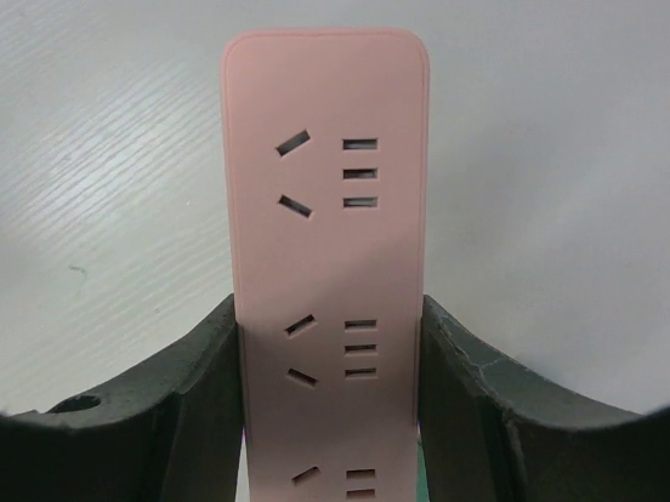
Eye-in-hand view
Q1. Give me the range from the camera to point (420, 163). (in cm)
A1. 11.2

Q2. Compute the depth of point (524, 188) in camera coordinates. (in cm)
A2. 29.3

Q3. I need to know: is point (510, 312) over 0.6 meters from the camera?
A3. no

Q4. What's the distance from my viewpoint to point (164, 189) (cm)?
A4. 28.9

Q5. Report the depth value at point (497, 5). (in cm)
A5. 28.3

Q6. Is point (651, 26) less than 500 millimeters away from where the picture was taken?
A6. yes

